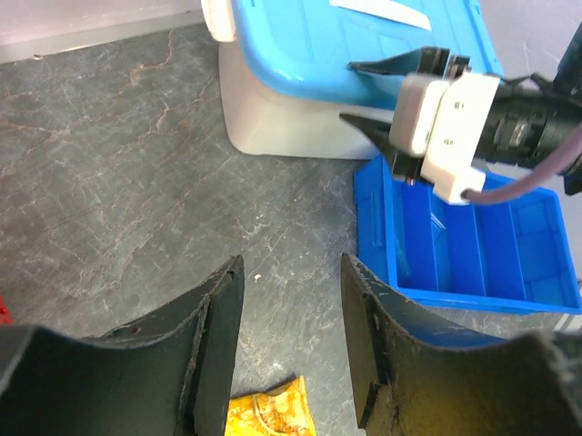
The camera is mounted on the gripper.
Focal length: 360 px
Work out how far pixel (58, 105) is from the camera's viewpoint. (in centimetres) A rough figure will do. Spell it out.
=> Forty centimetres
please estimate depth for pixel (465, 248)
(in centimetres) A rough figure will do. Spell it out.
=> Fifty-three centimetres
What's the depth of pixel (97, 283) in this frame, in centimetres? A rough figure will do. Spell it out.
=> Thirty-six centimetres
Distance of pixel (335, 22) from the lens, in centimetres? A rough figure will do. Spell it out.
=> Thirty-five centimetres
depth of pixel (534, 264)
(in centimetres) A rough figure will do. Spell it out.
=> Fifty-nine centimetres
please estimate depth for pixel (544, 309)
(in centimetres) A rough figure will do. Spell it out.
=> Forty-nine centimetres
